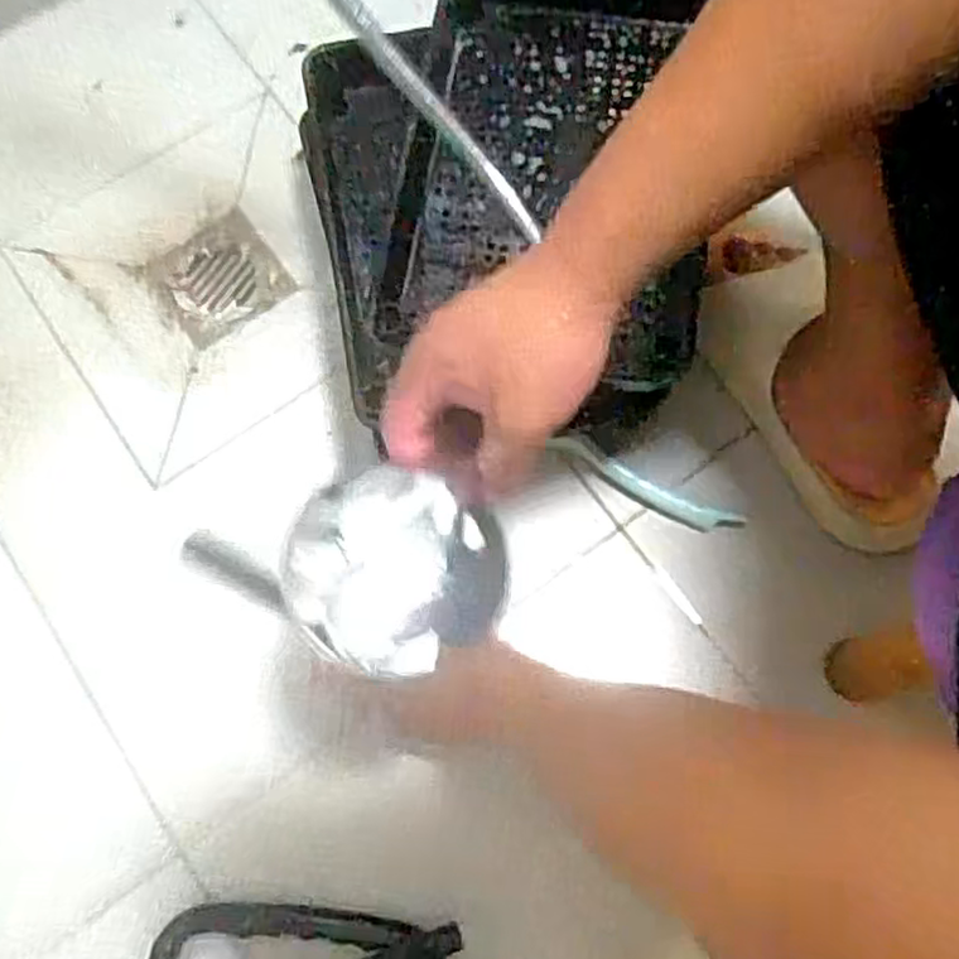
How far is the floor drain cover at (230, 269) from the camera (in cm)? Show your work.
Opposite edges: (170, 316), (270, 247)
Physical size ≈ 10.7 cm
Size in pixels = √((270 − 170)² + (316 − 247)²) = 121 px
Focal length ≈ 860 px
Distance from the camera = focal length × physical size ÷ size in pixels = 860 × 10.7 ÷ 121 = 76.0 cm
